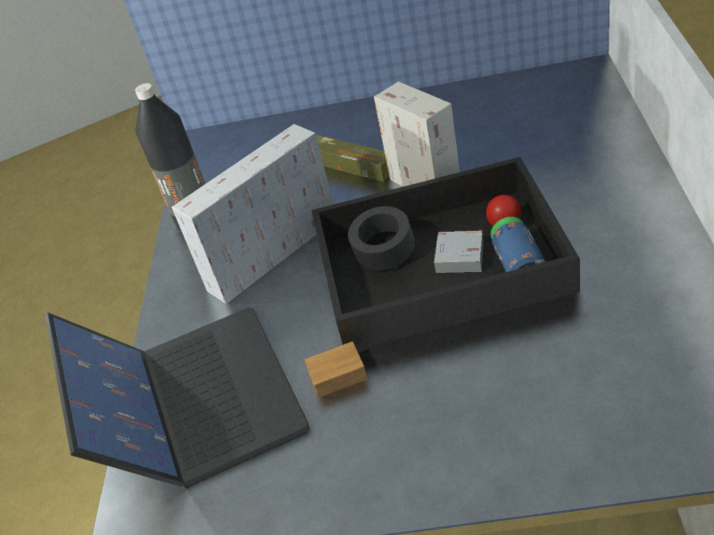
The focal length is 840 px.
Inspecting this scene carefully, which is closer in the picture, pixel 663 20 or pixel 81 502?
pixel 663 20

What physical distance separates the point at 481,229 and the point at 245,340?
47.2 centimetres

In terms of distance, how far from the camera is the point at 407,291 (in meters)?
1.46

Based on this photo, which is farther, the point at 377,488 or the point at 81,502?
the point at 81,502

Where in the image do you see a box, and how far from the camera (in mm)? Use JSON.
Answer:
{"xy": [353, 158], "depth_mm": 1716}

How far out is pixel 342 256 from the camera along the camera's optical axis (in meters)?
1.55

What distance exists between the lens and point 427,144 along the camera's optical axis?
152.7 centimetres

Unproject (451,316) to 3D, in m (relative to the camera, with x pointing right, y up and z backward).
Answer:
(0.153, -0.081, -1.370)

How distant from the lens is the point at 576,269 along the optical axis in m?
1.35

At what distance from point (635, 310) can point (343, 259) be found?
0.52m

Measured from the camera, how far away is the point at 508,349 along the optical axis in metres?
1.32

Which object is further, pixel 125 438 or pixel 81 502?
pixel 81 502

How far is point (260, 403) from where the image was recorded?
1318 millimetres

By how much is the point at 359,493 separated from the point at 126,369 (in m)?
0.45

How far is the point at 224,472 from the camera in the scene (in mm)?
1248

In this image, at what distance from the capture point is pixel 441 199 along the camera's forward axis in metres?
1.58

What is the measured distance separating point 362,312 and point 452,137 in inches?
16.35

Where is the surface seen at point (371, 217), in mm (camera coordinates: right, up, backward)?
(27, 91, -1525)
